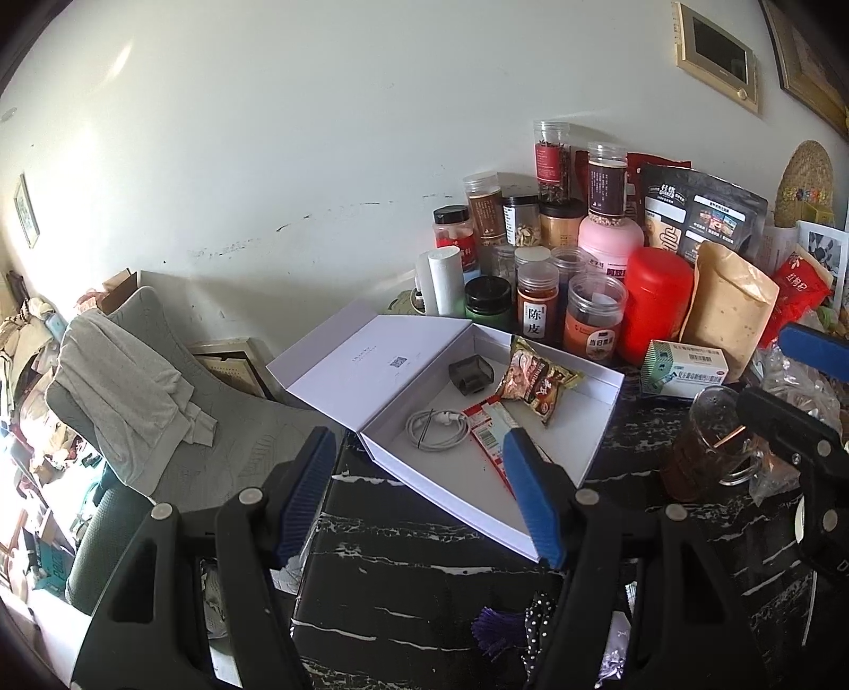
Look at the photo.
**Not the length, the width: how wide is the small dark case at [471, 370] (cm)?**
5.7 centimetres

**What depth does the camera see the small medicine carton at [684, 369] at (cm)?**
31.6 centimetres

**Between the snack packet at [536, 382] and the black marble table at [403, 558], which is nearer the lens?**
the black marble table

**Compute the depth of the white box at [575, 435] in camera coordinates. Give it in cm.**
35.8 centimetres

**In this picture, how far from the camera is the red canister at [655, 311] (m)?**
0.352 metres

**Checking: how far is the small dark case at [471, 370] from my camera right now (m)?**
0.436 metres

